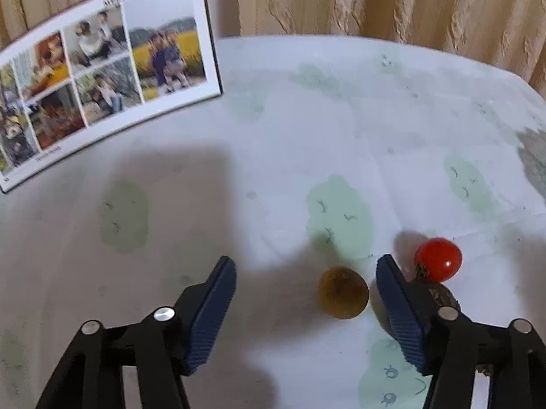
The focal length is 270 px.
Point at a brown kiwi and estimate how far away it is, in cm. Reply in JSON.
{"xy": [343, 292], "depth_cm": 12.5}
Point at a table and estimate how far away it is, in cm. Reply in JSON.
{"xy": [265, 146], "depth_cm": 21.7}
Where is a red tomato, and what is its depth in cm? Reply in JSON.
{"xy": [438, 259], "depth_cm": 13.7}
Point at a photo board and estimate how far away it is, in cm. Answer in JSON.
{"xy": [92, 75], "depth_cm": 18.2}
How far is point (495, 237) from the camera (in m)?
0.17
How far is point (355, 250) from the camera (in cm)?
16.3
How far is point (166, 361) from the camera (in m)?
0.05
